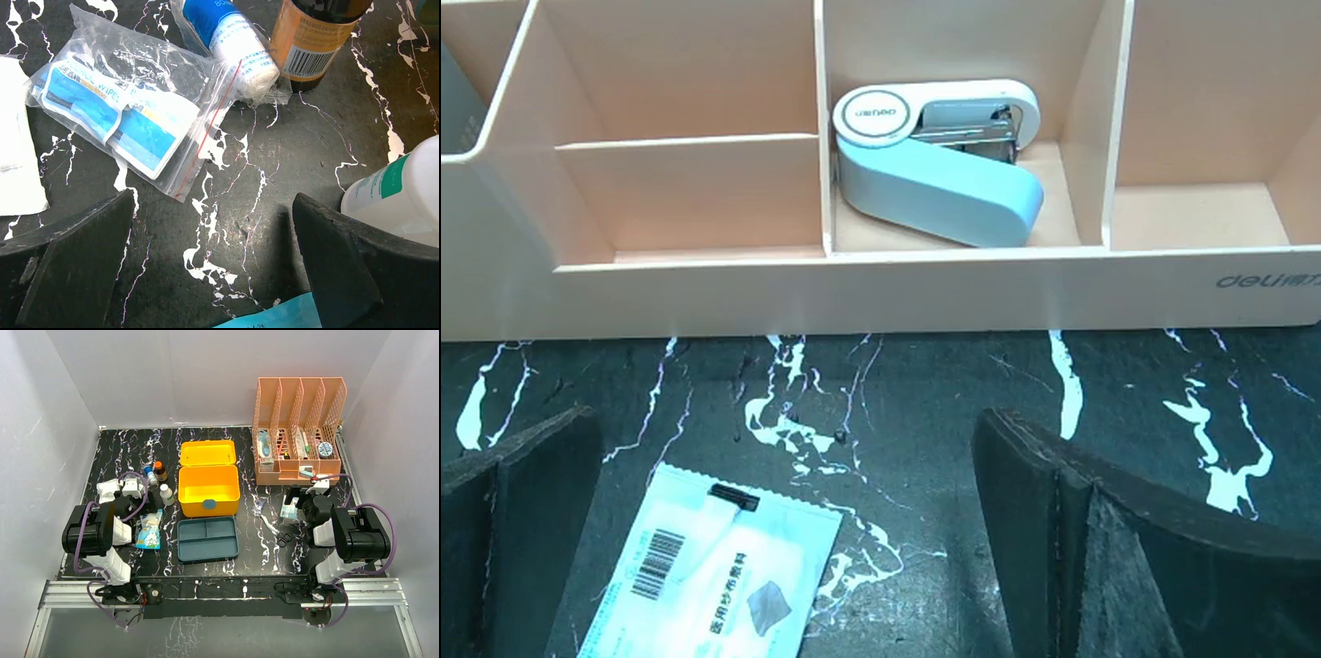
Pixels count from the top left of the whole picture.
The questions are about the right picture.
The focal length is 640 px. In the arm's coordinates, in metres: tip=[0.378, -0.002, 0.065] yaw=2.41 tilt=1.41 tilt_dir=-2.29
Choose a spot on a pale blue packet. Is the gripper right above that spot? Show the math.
Pale blue packet: at (708, 614)
Spot straight below the gripper: (807, 487)
Offset right in the picture: about -0.028 m
Offset up in the picture: about -0.036 m
Picture right, in the arm's axes = (cos(yaw), sin(yaw)) = (cos(2.41), sin(2.41)) = (-0.744, 0.668)
Picture up, in the arm's axes = (-sin(yaw), cos(yaw)) = (-0.668, -0.744)
Move = offset right * picture right + offset up * picture up = -0.028 * (-0.744, 0.668) + (-0.036) * (-0.668, -0.744) = (0.045, 0.008) m
Target = tip + move = (0.378, -0.002) + (0.045, 0.008) = (0.423, 0.006) m
Distance to move = sqrt(0.045^2 + 0.008^2) = 0.046 m
Lined up (within 0.02 m)? 0.046 >= 0.02, so no
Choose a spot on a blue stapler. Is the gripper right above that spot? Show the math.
Blue stapler: at (941, 164)
Spot straight below the gripper: (807, 487)
Offset right in the picture: about 0.044 m
Offset up in the picture: about 0.077 m
Picture right, in the arm's axes = (cos(yaw), sin(yaw)) = (cos(2.41), sin(2.41)) = (-0.744, 0.668)
Picture up, in the arm's axes = (-sin(yaw), cos(yaw)) = (-0.668, -0.744)
Move = offset right * picture right + offset up * picture up = 0.044 * (-0.744, 0.668) + 0.077 * (-0.668, -0.744) = (-0.084, -0.028) m
Target = tip + move = (0.378, -0.002) + (-0.084, -0.028) = (0.294, -0.030) m
Distance to move = sqrt((-0.084)^2 + (-0.028)^2) = 0.089 m
Lined up (within 0.02 m)? 0.089 >= 0.02, so no
